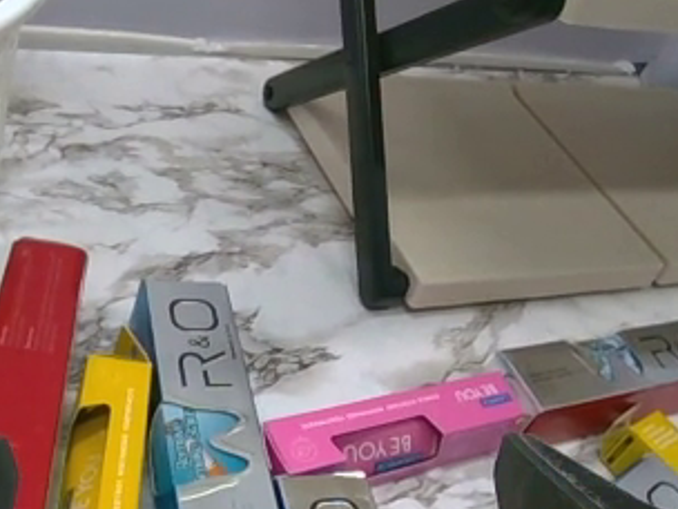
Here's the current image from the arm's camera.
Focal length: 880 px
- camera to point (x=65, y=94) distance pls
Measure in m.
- Roughly 0.641m
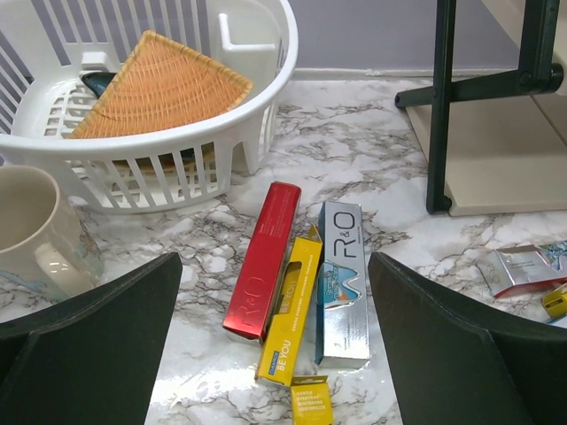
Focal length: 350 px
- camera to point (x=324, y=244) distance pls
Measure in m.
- Roughly 0.407m
